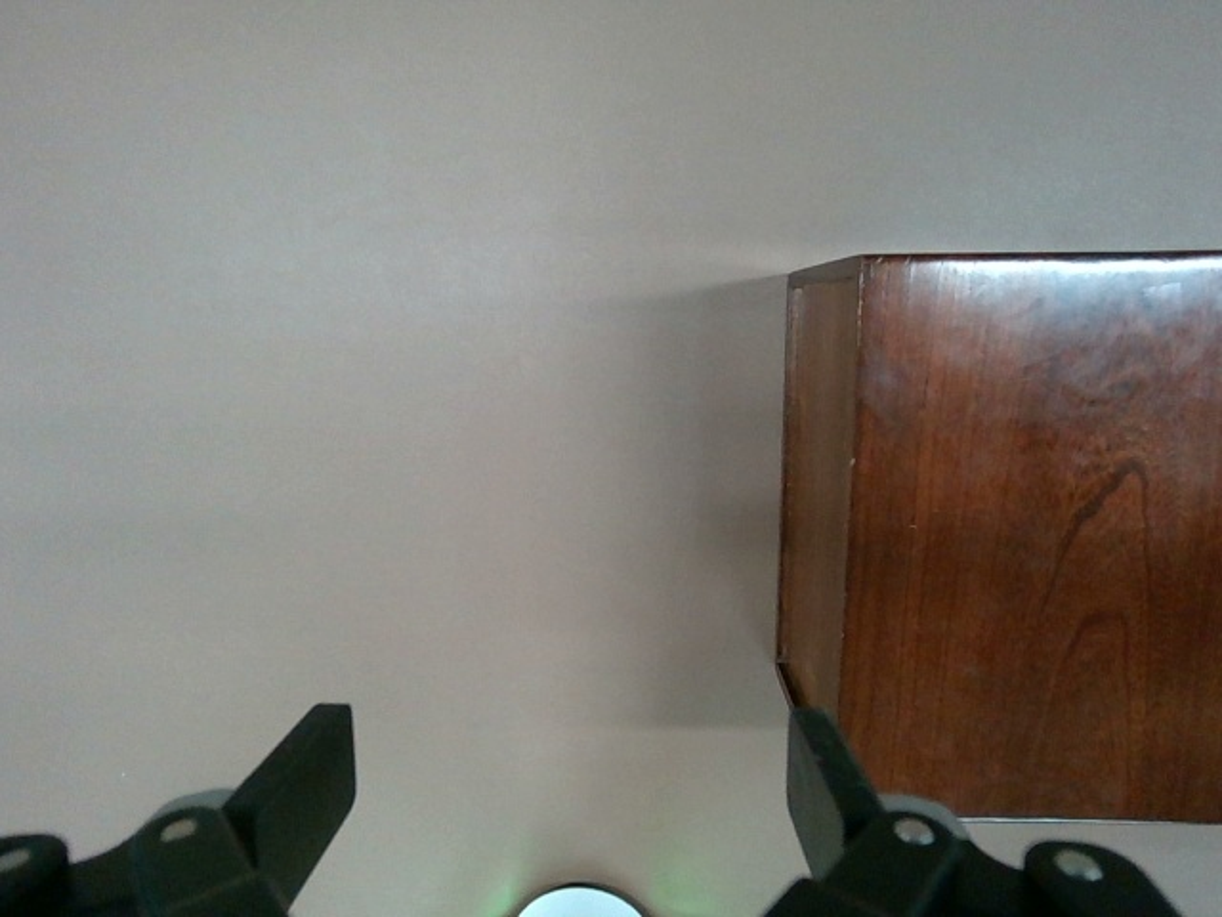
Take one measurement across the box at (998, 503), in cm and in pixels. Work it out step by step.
True span: about 33.7 cm
Edges: (998, 255), (998, 814)
Span in pixels = 814 - 255 = 559 px
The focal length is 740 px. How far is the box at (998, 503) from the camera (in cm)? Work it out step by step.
Depth = focal length * true span / span in pixels = 740 * 33.7 / 559 = 44.6 cm
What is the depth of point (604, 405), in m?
0.627
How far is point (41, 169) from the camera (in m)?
0.605
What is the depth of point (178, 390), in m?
0.639
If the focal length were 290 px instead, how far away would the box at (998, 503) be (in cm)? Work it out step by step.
Depth = focal length * true span / span in pixels = 290 * 33.7 / 559 = 17.5 cm
